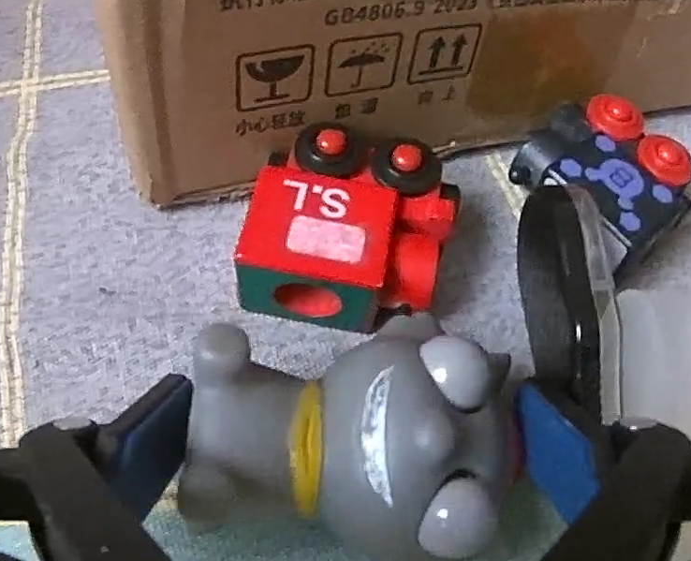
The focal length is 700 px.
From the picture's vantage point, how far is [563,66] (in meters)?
0.201

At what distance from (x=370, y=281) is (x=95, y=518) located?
0.096 m

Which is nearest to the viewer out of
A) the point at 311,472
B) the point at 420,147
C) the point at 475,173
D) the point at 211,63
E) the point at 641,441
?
the point at 641,441

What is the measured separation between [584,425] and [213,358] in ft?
0.222

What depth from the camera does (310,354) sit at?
0.579 feet

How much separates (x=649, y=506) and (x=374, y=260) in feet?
0.320

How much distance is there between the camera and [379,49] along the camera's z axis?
0.173 meters

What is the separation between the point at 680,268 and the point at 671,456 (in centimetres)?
13.7

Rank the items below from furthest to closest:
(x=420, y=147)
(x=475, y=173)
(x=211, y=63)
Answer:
(x=475, y=173) > (x=420, y=147) > (x=211, y=63)

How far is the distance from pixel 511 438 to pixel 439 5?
107 mm

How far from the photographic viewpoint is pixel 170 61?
0.503 feet

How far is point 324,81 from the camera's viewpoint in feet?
0.576

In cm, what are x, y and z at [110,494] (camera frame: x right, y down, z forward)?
(-2.9, 2.7, 8.0)

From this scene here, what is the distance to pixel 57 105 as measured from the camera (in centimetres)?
21.7

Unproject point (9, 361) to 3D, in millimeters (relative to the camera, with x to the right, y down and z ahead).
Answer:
(-86, 22, 165)

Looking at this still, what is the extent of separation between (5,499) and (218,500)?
0.159 feet

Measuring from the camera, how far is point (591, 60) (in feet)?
0.665

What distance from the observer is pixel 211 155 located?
183 millimetres

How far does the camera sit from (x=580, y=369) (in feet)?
0.477

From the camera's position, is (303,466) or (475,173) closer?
(303,466)

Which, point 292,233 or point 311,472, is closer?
point 311,472

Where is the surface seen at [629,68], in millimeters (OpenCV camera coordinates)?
(96, -70, 213)

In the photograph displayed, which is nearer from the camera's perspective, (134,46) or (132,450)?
(132,450)
